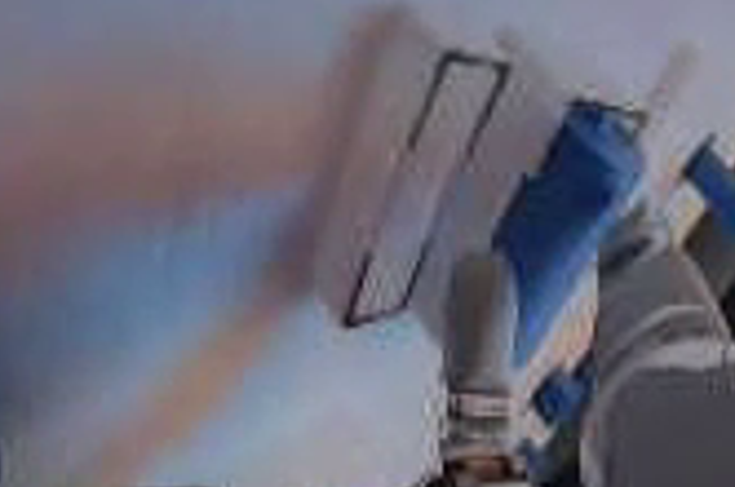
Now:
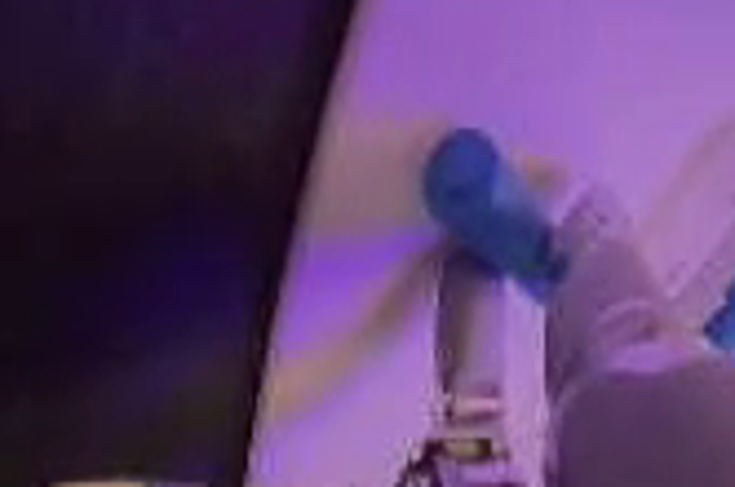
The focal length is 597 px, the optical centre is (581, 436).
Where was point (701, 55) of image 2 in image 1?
out of view
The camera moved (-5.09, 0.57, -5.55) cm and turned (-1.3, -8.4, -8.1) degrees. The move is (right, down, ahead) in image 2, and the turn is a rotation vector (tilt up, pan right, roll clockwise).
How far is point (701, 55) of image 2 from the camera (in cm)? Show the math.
Match in image 1: out of view, so can't triangulate
Depth ~ 12.2 cm
